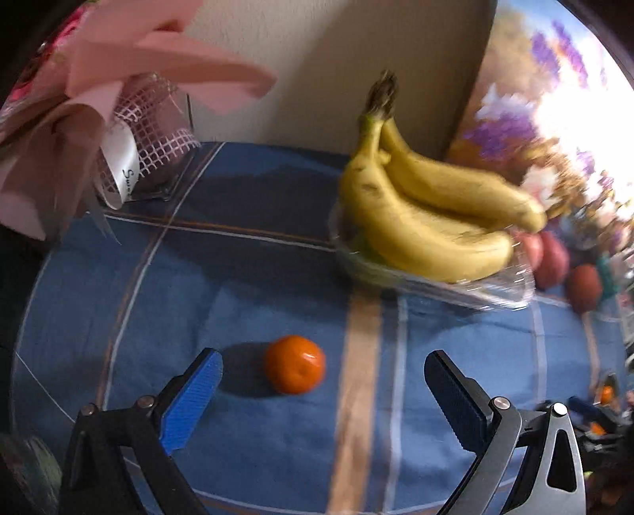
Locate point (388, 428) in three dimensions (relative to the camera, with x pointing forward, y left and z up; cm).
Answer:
(14.8, -4.9, -10.9)

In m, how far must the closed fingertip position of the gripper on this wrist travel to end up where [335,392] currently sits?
0.06

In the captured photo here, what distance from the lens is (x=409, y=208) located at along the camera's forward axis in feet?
0.54

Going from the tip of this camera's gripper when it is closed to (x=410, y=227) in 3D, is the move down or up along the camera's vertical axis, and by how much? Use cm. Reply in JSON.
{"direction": "up", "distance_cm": 6.7}

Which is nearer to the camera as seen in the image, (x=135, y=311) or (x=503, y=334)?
(x=135, y=311)

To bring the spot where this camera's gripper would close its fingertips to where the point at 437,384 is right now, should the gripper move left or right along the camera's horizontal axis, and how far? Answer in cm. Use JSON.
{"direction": "right", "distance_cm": 5.2}

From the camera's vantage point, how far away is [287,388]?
0.14 m

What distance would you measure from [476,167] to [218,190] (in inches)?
11.17

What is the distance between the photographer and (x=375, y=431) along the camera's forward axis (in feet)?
0.48

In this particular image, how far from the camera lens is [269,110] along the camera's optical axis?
25.2 cm

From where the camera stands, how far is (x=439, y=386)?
90 mm

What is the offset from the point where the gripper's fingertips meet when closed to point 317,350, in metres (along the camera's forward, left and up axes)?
(0.018, 0.002, -0.011)

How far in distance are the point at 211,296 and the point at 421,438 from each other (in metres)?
0.20

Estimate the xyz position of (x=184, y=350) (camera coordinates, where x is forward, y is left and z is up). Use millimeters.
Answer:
(157, 103, -54)

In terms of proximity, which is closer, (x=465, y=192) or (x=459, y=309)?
(x=465, y=192)

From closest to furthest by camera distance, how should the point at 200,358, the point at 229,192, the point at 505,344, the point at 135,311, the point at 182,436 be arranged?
the point at 182,436 < the point at 200,358 < the point at 135,311 < the point at 505,344 < the point at 229,192

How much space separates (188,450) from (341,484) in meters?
0.11

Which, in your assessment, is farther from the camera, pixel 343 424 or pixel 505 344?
pixel 505 344

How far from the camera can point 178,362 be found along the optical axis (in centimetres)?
15.2

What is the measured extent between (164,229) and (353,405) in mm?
236

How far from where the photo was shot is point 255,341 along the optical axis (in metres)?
0.17

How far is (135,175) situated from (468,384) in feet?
0.77

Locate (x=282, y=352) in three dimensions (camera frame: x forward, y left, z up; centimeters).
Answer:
(13.9, 2.3, -4.4)

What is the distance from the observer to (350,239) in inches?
6.15

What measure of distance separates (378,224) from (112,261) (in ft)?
0.82

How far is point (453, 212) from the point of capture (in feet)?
0.58

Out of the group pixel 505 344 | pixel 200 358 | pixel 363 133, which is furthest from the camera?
pixel 505 344
